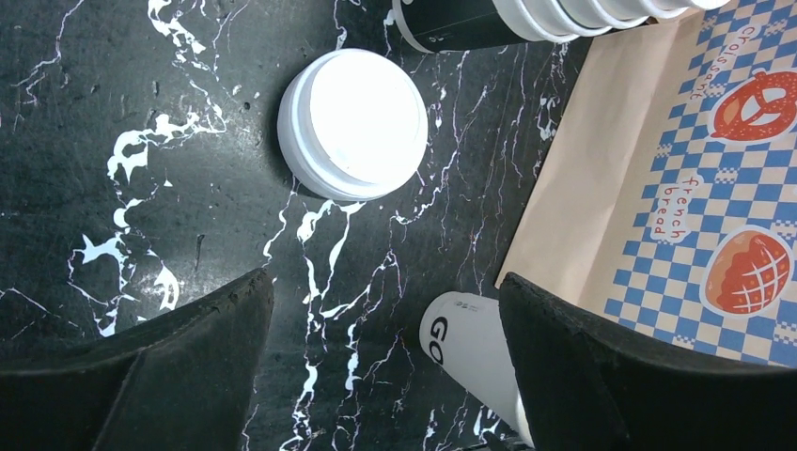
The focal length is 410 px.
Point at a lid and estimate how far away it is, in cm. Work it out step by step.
Position in the image: (351, 122)
Endpoints: (285, 159), (419, 92)
Size in pixels = √((419 - 285)² + (159 - 92)²) = 150 px
Physical size ≈ 9.2 cm
Depth = focal length × physical size / size in pixels = 410 × 9.2 / 150 = 25.1 cm
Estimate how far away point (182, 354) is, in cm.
8.4
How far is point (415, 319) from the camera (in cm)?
33.3
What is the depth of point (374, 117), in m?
0.238
